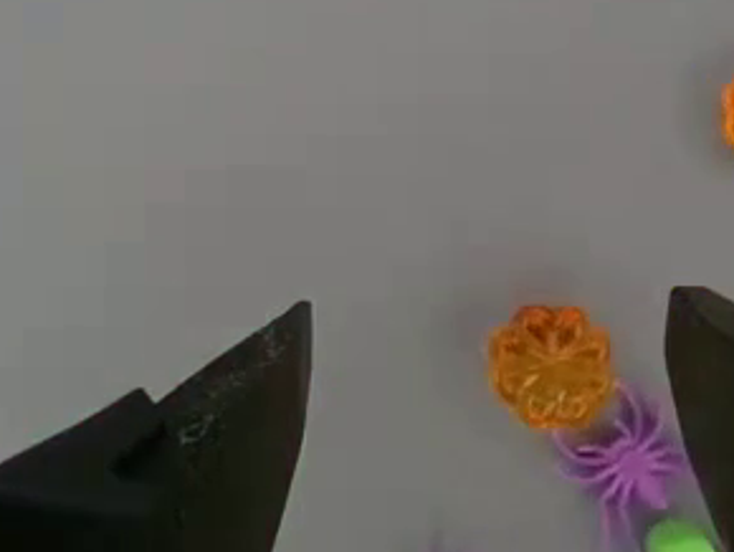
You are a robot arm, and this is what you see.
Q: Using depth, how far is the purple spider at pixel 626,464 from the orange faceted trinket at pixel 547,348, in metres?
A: ~0.029 meters
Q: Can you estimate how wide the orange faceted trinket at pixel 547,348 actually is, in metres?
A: ~0.022 meters
